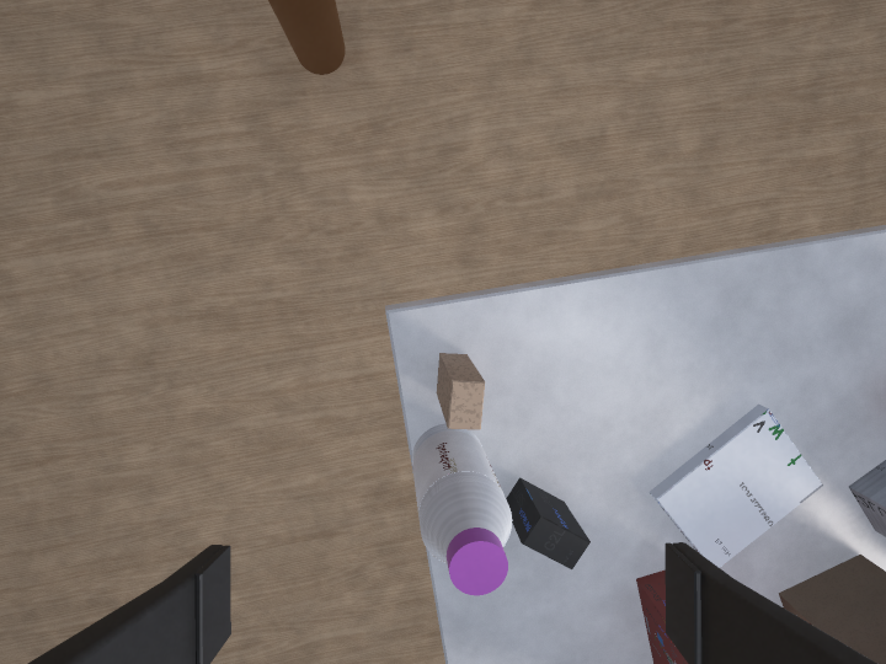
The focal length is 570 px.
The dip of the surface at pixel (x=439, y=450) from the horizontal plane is 90 deg.
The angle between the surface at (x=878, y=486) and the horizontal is 90 deg.
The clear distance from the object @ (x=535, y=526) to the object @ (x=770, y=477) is 7 centimeters.
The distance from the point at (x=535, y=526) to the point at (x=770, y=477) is 20 centimeters.
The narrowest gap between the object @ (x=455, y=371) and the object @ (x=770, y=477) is 17 centimeters.
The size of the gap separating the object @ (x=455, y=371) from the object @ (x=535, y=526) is 8 centimeters.
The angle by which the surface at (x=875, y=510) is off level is 90 deg.
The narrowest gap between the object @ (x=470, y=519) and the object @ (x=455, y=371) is 2 centimeters.
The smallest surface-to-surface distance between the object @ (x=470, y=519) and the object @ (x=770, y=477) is 13 centimeters.
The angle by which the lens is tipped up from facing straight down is 12 deg.
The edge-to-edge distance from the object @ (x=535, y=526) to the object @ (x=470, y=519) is 3 centimeters.
